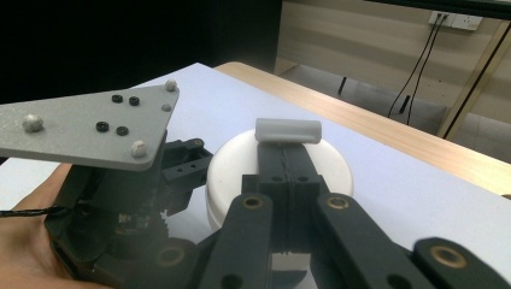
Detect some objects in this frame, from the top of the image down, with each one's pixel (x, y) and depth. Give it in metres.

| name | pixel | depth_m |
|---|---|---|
| white power outlet | [433, 19] | 1.090 |
| white power outlet | [460, 21] | 1.038 |
| white cylindrical container | [236, 158] | 0.149 |

